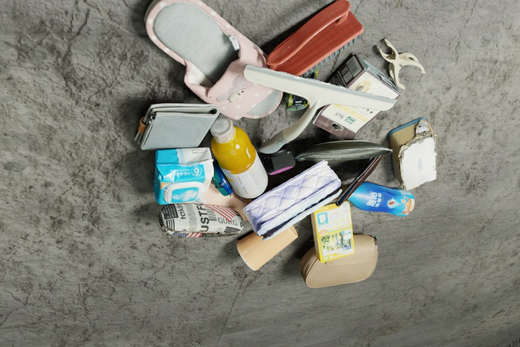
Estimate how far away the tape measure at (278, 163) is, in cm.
93.7
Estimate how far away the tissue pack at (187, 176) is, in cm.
85.4
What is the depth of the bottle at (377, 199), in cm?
114.2
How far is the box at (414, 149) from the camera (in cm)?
107.7
